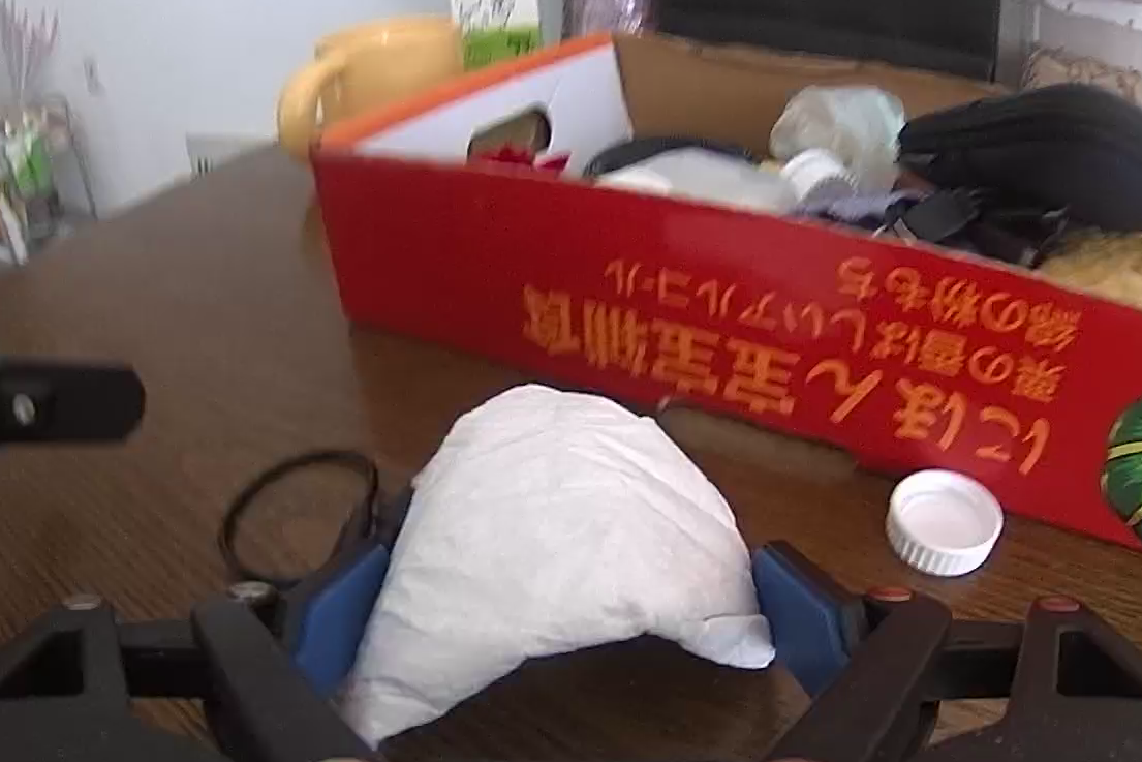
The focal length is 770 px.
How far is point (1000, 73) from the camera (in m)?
0.440
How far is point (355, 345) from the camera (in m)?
0.267
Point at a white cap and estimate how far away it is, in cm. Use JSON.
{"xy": [940, 519], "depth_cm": 17.1}
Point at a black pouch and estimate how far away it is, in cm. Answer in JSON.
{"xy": [1073, 146], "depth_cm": 16.5}
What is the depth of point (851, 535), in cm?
18.1
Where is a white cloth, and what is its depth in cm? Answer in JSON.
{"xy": [556, 528], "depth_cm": 11.9}
